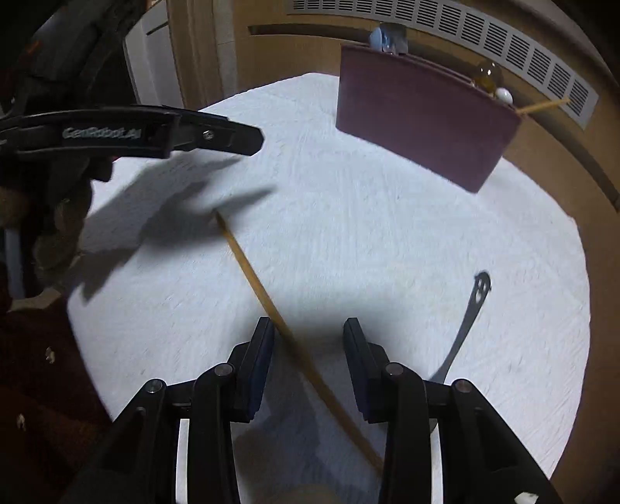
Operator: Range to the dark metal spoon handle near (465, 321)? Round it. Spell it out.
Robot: Twelve centimetres
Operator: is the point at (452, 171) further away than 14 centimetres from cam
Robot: Yes
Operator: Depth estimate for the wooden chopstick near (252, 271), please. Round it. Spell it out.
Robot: Fourteen centimetres
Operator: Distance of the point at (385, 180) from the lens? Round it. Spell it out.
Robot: Nineteen centimetres
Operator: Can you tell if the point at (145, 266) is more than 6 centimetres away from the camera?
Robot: Yes
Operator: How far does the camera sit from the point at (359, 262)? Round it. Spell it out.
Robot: Fourteen centimetres
